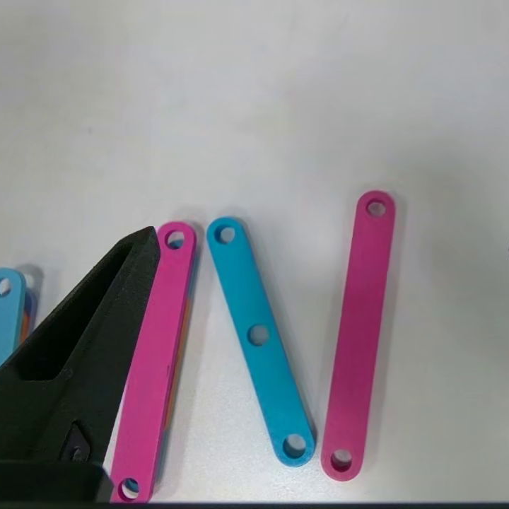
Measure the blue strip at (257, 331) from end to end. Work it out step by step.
True span ≈ 11.6 cm
Endpoints: (221, 218), (300, 464)
Span in the image = √((300 - 221)² + (464 - 218)²) = 258 px
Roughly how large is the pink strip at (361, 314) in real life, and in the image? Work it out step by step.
True span ≈ 12.7 cm
Endpoints: (338, 480), (379, 191)
Span in the image = √((379 - 338)² + (480 - 191)²) = 292 px
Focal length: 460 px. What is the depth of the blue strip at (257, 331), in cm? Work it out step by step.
Distance from the camera = focal length · true span / span in the image = 460 · 11.6 / 258 = 20.7 cm
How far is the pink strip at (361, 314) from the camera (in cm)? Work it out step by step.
Distance from the camera = focal length · true span / span in the image = 460 · 12.7 / 292 = 20.0 cm
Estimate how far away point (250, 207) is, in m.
0.23
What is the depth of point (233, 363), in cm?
21.3
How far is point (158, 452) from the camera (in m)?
0.20
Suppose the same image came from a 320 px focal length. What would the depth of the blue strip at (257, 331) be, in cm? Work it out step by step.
Distance from the camera = focal length · true span / span in the image = 320 · 11.6 / 258 = 14.4 cm
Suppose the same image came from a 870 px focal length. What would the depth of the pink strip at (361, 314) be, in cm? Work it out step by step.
Distance from the camera = focal length · true span / span in the image = 870 · 12.7 / 292 = 37.8 cm
